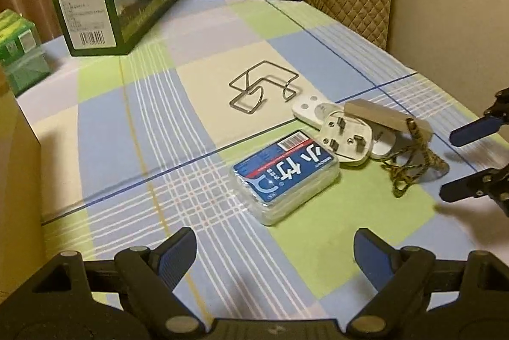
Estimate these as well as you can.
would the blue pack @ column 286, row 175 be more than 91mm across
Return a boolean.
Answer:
false
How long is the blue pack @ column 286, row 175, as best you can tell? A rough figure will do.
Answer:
86mm
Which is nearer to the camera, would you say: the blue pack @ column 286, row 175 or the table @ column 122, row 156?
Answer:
the blue pack
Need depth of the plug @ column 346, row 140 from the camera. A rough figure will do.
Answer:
294mm
